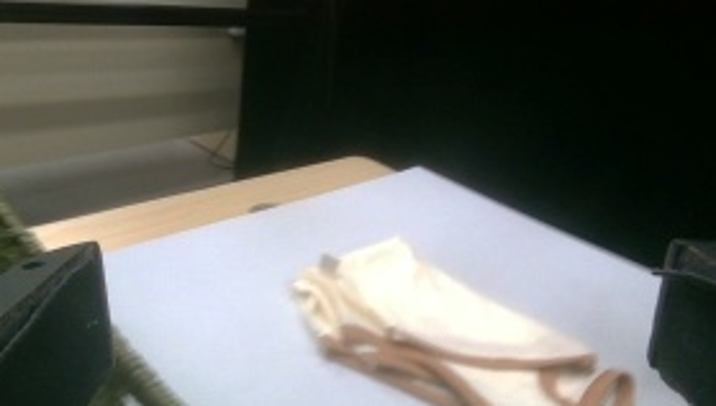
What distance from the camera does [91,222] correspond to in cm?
52.3

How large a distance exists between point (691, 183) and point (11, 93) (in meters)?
1.494

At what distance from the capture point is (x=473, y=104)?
127.7 cm

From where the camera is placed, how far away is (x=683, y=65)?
0.959 metres

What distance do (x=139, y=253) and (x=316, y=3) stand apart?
3.907 ft

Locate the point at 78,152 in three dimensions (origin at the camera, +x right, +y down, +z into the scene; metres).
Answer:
(-0.801, -0.143, 1.550)

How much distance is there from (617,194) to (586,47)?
10.92 inches

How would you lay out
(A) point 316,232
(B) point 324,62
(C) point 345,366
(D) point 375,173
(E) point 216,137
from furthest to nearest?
(E) point 216,137
(B) point 324,62
(D) point 375,173
(A) point 316,232
(C) point 345,366

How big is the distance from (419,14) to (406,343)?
1113 millimetres

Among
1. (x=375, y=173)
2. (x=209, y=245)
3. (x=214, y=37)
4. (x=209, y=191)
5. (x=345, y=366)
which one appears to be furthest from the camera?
(x=214, y=37)

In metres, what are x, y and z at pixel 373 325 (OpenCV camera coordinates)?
(0.011, 0.092, 0.417)

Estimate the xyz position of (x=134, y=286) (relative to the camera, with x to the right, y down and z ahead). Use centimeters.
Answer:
(-17.1, 6.4, 41.4)

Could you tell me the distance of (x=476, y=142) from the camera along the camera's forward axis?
1.285 metres

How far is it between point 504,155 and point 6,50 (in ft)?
3.916

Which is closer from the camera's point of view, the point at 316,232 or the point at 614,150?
the point at 316,232

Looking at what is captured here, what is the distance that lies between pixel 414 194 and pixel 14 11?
0.804 metres

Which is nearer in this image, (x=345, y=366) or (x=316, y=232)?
(x=345, y=366)

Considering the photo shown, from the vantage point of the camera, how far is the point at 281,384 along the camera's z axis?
1.170ft

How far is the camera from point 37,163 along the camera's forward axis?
4.818 ft

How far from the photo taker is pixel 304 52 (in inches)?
60.69

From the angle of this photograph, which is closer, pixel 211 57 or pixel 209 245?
pixel 209 245

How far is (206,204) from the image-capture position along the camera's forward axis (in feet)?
1.980

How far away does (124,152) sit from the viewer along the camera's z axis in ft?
7.006
